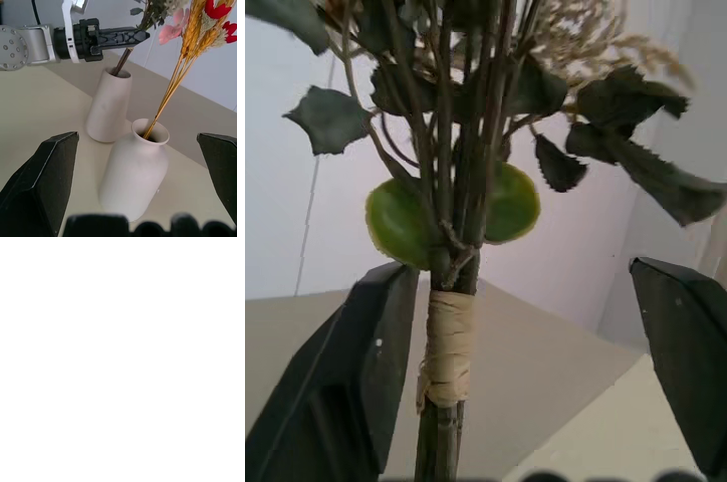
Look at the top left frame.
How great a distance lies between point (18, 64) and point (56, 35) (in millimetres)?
67

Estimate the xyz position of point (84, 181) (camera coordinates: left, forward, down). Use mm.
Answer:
(54, 315, 102)

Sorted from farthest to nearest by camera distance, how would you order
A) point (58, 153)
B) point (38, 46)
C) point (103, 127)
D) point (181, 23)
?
point (103, 127) → point (38, 46) → point (181, 23) → point (58, 153)

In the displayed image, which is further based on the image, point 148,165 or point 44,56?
point 44,56

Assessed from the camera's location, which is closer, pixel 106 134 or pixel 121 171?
pixel 121 171

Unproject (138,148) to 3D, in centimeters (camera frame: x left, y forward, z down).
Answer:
(-2.3, 22.8, 3.4)

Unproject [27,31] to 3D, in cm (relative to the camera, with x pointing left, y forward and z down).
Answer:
(12.3, 26.5, -11.8)

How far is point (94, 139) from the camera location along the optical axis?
1.325 ft

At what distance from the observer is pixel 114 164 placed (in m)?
0.249

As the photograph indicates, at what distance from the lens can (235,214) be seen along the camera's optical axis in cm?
7.2

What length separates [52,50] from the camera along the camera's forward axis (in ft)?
0.947

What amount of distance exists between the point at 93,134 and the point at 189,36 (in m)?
0.248

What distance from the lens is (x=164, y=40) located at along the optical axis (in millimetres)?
233

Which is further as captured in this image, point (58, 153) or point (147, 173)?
point (147, 173)

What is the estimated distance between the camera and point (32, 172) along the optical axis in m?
0.063

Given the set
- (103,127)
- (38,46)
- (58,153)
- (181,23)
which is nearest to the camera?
(58,153)

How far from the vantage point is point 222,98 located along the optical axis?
2.294 ft

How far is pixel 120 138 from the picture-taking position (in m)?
0.256

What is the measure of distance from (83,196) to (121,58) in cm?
24.0

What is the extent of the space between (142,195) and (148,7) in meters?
0.251

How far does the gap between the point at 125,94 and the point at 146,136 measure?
0.434 feet

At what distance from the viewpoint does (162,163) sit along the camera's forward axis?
0.781ft
